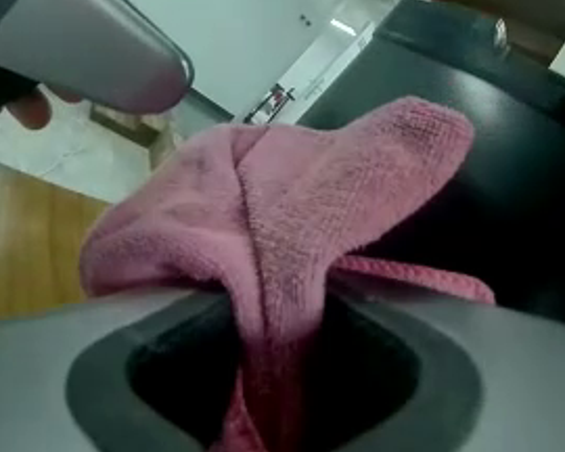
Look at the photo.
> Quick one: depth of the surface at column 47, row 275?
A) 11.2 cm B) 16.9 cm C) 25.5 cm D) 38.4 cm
D)
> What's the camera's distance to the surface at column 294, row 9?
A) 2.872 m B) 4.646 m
A)
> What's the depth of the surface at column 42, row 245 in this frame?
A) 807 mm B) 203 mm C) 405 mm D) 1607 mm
C)
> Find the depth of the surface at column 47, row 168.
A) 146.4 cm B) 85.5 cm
A)
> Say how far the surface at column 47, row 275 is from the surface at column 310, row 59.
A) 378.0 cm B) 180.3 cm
A)
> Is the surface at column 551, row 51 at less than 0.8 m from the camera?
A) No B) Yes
A)
